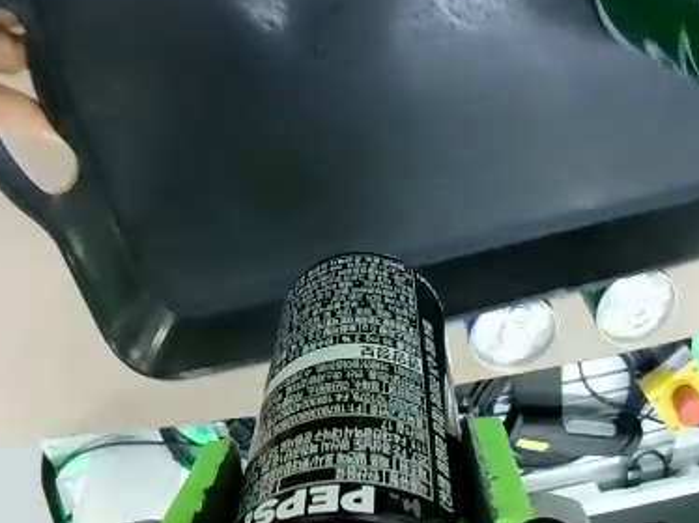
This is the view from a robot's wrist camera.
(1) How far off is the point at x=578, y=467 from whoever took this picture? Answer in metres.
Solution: The camera is 0.845 m from the point at x=578, y=467.
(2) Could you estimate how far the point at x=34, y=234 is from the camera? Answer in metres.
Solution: The point at x=34, y=234 sits about 0.492 m away.
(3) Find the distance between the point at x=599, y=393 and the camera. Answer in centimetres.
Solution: Around 78.3 cm.
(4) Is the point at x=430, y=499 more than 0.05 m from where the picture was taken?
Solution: Yes
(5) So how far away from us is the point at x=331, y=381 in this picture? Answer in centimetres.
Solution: Roughly 14.4 cm from the viewpoint.
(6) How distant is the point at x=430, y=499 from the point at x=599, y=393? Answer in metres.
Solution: Just about 0.735 m.
